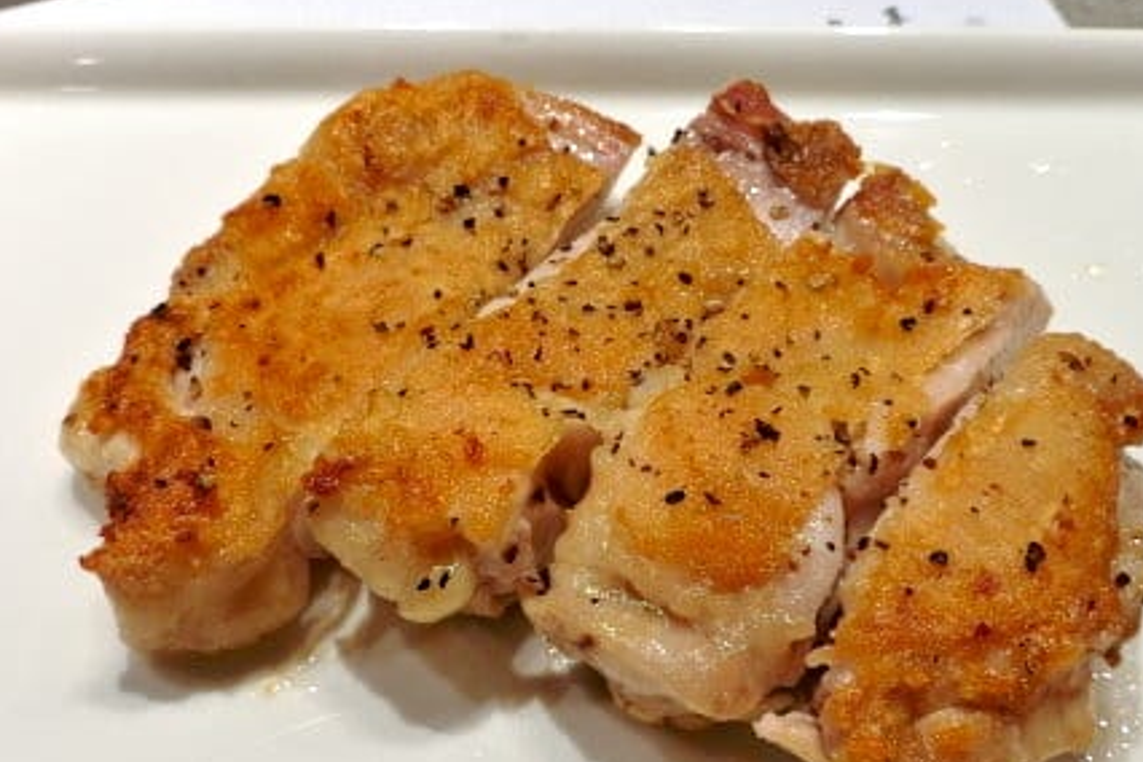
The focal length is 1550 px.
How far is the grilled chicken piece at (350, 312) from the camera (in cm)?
25.3
